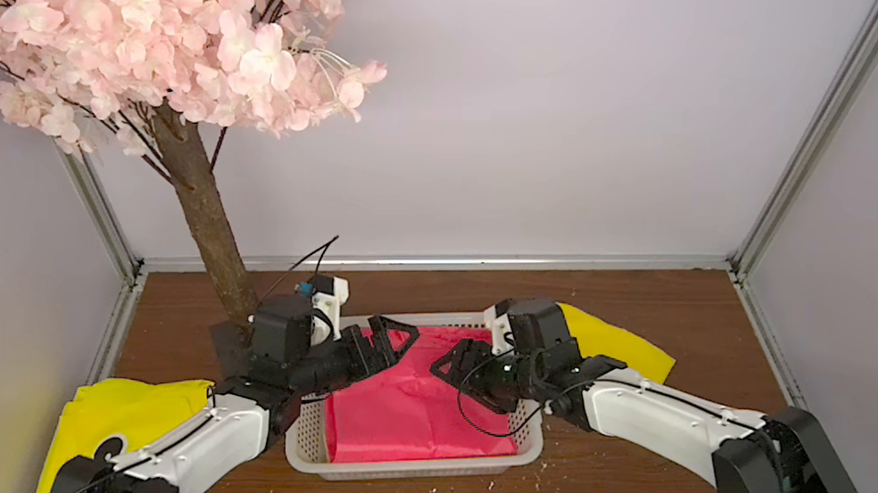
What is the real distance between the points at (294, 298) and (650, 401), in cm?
39.6
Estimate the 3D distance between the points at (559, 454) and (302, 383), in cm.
44.9
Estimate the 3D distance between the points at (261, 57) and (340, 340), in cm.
42.2
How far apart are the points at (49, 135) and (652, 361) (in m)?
0.938
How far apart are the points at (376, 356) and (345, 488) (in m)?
0.255
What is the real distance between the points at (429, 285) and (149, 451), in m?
0.749
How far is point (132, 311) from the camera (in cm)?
120.0
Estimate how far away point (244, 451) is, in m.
0.635
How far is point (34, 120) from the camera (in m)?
0.743
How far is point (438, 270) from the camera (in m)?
1.229
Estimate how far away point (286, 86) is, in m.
0.438
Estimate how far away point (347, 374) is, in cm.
80.4
